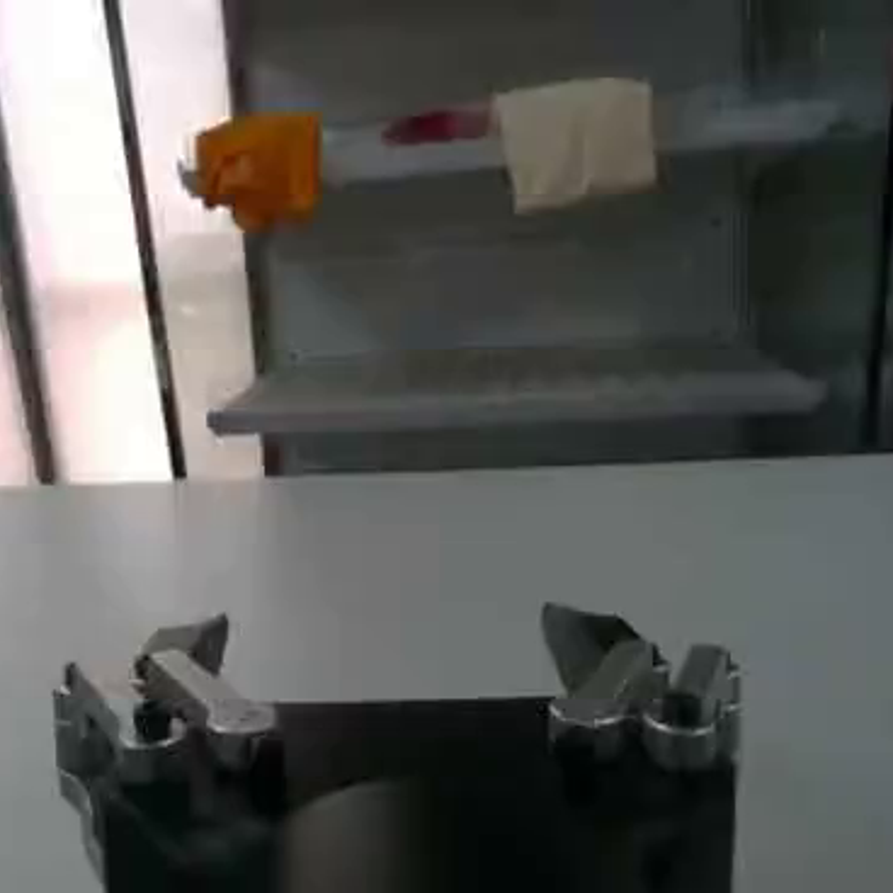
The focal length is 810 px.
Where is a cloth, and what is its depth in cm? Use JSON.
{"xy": [573, 124], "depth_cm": 106.0}
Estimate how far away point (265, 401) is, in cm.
130.3
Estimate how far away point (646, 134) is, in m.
1.05
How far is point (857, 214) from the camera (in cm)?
130.4
